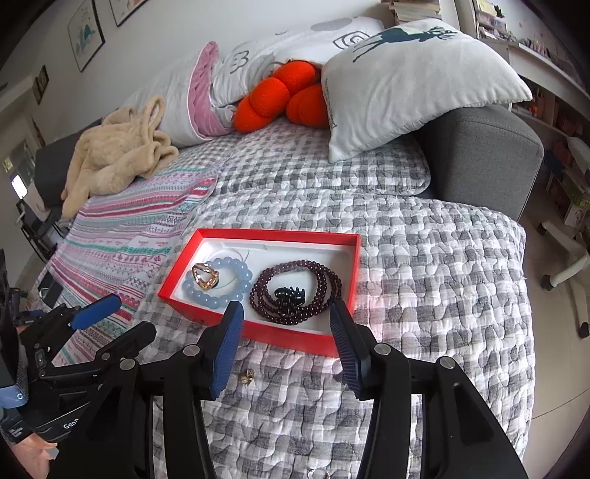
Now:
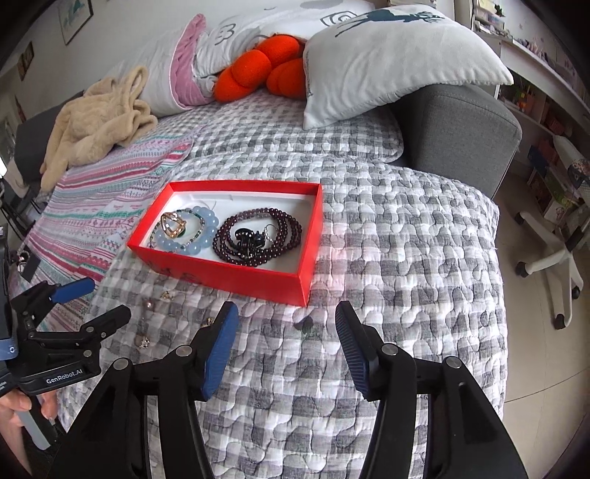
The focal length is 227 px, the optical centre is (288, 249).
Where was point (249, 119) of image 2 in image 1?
[272, 151]
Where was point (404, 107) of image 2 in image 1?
[426, 131]
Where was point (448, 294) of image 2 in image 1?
[481, 334]
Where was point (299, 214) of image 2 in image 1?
[338, 266]
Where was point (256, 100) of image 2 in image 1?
[276, 129]
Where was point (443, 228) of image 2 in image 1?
[476, 265]
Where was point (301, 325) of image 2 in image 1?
[341, 377]
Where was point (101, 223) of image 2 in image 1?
[126, 258]
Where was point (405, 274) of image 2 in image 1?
[441, 318]
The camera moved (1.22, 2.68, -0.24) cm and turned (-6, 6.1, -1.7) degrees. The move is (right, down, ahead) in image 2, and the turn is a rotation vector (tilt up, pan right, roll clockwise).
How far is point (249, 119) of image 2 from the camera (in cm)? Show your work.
Same point in image 1: (272, 151)
Lens distortion: too large to triangulate
Estimated depth ≈ 47.9 cm
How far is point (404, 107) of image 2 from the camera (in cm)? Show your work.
Same point in image 1: (426, 131)
Lens distortion: too large to triangulate
Estimated depth ≈ 32.7 cm
